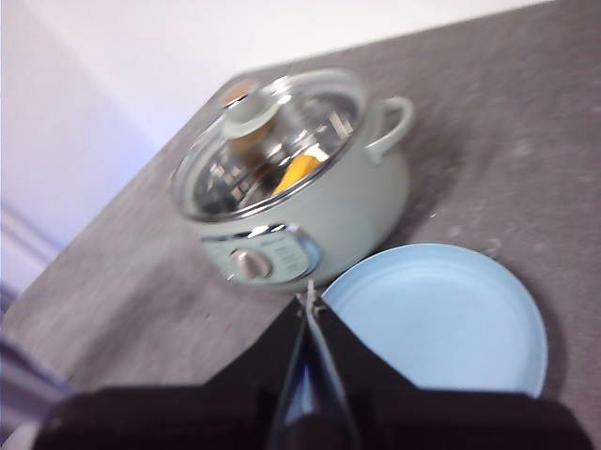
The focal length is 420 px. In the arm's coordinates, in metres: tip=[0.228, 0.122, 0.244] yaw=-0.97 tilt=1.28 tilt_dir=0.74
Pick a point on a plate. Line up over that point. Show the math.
Plate: at (441, 319)
Spot straight below the gripper: below the picture
Offset right in the picture ≈ 0.029 m
Offset up in the picture ≈ 0.144 m
Picture right, in the arm's axes = (cos(yaw), sin(yaw)) = (cos(-0.97), sin(-0.97)) = (0.565, -0.825)
Picture up, in the arm's axes = (-sin(yaw), cos(yaw)) = (0.825, 0.565)
Move = offset right × picture right + offset up × picture up = 0.029 × (0.565, -0.825) + 0.144 × (0.825, 0.565) = (0.135, 0.057) m
Goal = tip + move = (0.228, 0.122) + (0.135, 0.057) = (0.363, 0.179) m
Length of the move = √(0.135² + 0.057²) = 0.147 m
Lined up to begin with (within 0.02 m)? 0.147 ≥ 0.02, so no
